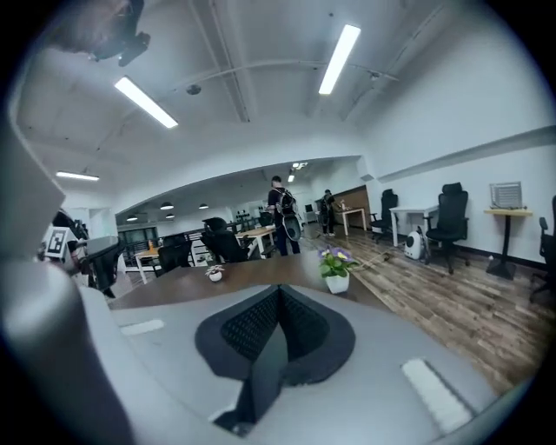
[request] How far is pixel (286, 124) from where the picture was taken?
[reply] Approximately 2.65 metres.
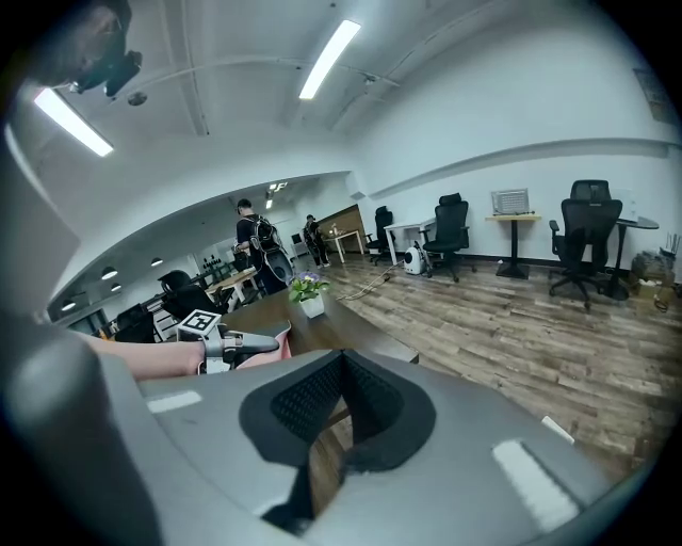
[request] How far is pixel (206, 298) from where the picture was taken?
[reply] Approximately 0.91 metres.
